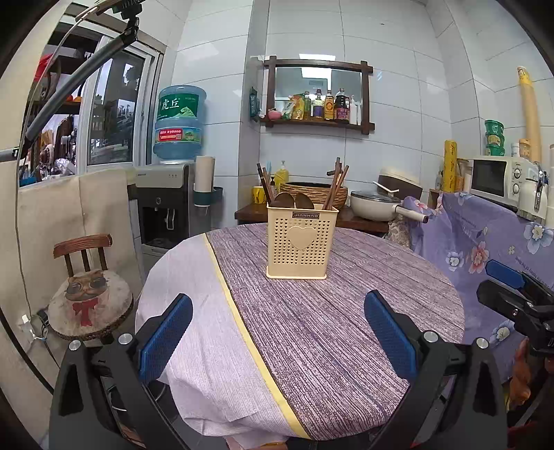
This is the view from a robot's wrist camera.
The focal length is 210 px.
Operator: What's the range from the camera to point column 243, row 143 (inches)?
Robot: 43.3
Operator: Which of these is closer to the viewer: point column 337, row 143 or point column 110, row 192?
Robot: point column 110, row 192
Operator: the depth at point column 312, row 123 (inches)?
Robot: 49.1
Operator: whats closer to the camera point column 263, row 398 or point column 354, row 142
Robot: point column 263, row 398
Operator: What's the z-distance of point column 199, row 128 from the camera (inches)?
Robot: 36.7
